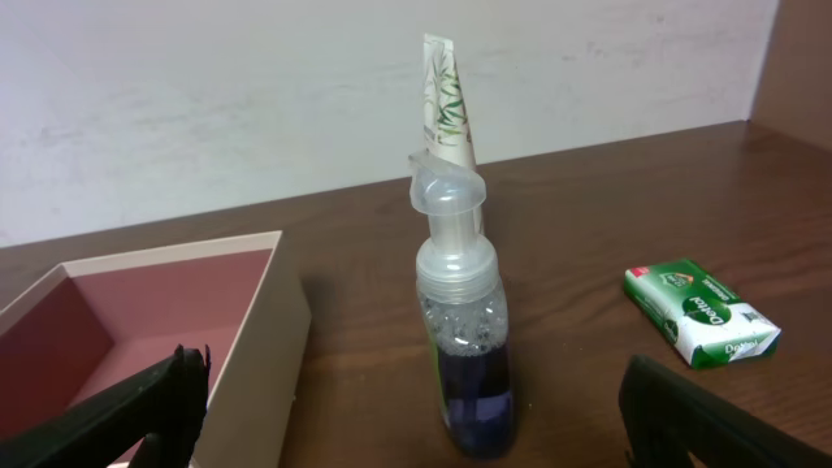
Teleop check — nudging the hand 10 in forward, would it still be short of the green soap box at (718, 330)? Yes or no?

no

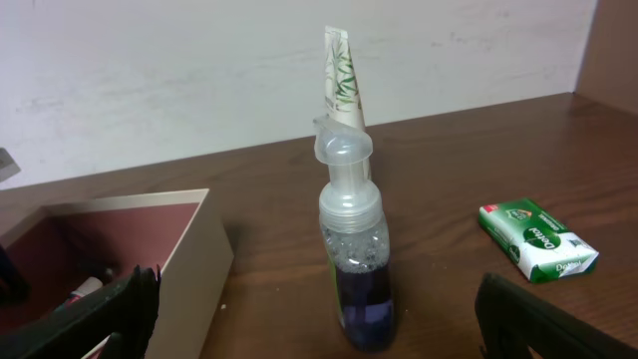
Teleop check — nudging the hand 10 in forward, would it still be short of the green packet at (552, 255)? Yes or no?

no

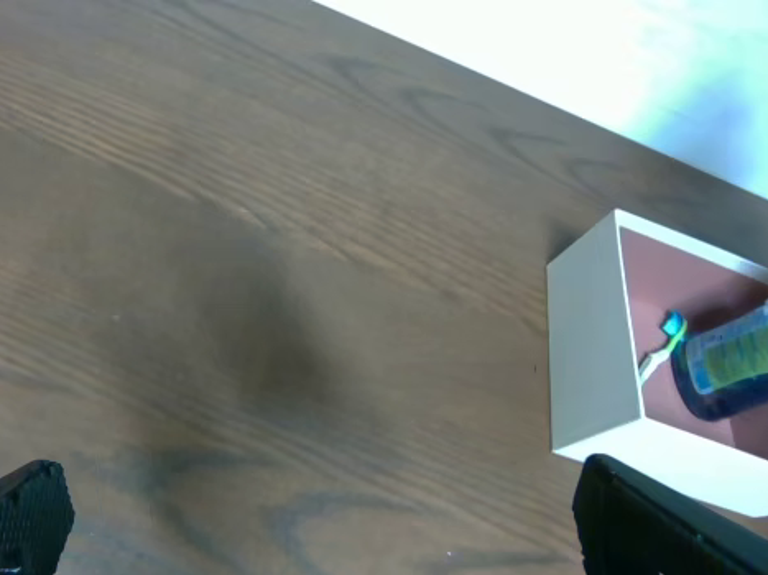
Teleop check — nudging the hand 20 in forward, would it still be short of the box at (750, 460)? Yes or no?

no

